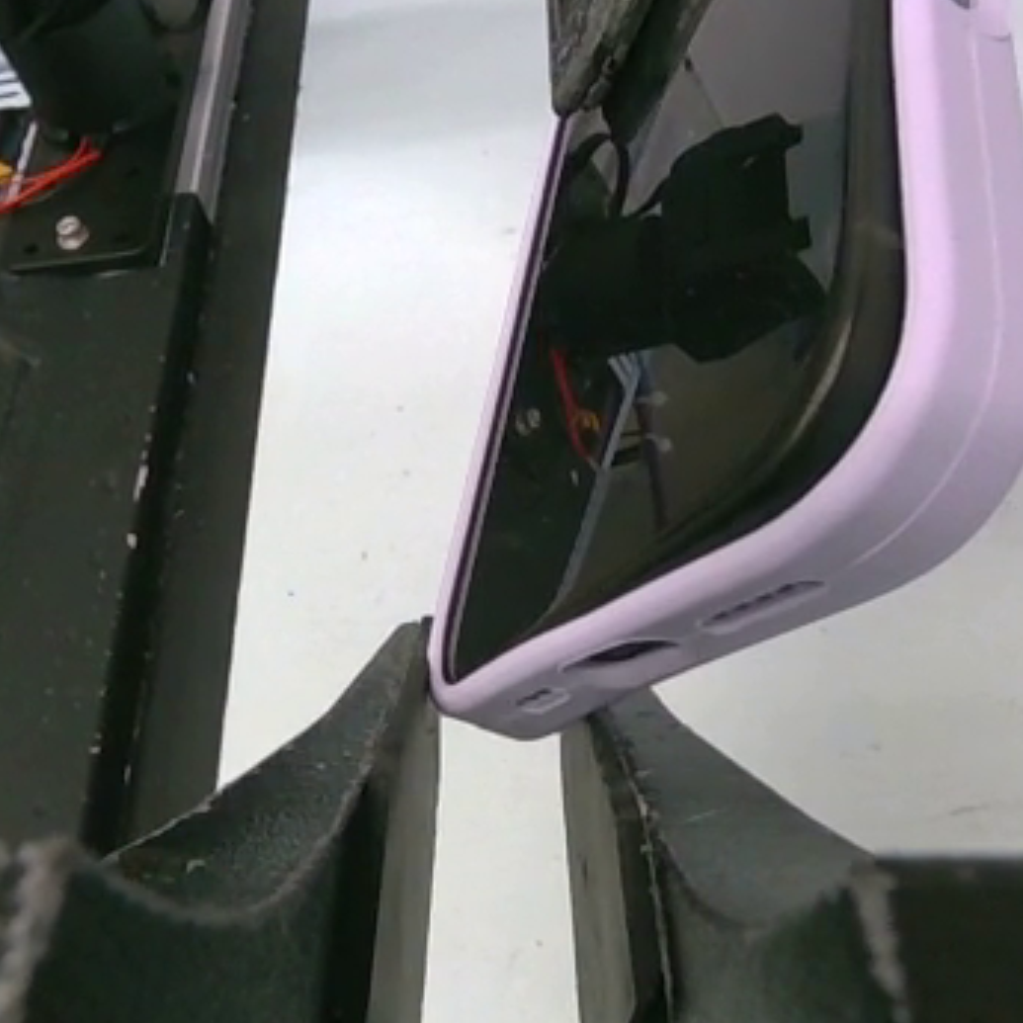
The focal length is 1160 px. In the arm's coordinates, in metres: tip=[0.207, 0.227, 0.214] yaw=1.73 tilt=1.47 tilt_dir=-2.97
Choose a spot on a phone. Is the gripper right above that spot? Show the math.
Phone: at (668, 443)
Where the gripper would land: (499, 648)
Offset right in the picture ~ 0.021 m
Offset up in the picture ~ -0.006 m (measured parallel to the ground, though from here the point appears above the landing spot)
Picture right, in the arm's axes = (cos(yaw), sin(yaw)) = (cos(1.73), sin(1.73)) = (-0.159, 0.987)
Picture up, in the arm's axes = (-sin(yaw), cos(yaw)) = (-0.987, -0.159)
Move = offset right * picture right + offset up * picture up = 0.021 * (-0.159, 0.987) + (-0.006) * (-0.987, -0.159) = (0.003, 0.022) m
New position = tip + move = (0.207, 0.227) + (0.003, 0.022) = (0.210, 0.249) m
Distance to move = sqrt(0.003**2 + 0.022**2) = 0.022 m
Lined up (within 0.02 m)? 0.022 >= 0.02, so no
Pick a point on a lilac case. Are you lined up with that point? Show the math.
Lilac case: at (932, 464)
Where the gripper would land: (499, 648)
Offset right in the picture ~ 0.036 m
Offset up in the picture ~ -0.027 m (measured parallel to the ground, though from here the point appears above the landing spot)
Picture right, in the arm's axes = (cos(yaw), sin(yaw)) = (cos(1.73), sin(1.73)) = (-0.159, 0.987)
Picture up, in the arm's axes = (-sin(yaw), cos(yaw)) = (-0.987, -0.159)
Move = offset right * picture right + offset up * picture up = 0.036 * (-0.159, 0.987) + (-0.027) * (-0.987, -0.159) = (0.021, 0.040) m
New position = tip + move = (0.207, 0.227) + (0.021, 0.040) = (0.228, 0.267) m
Distance to move = sqrt(0.021**2 + 0.040**2) = 0.045 m
Lined up (within 0.02 m)? 0.045 >= 0.02, so no
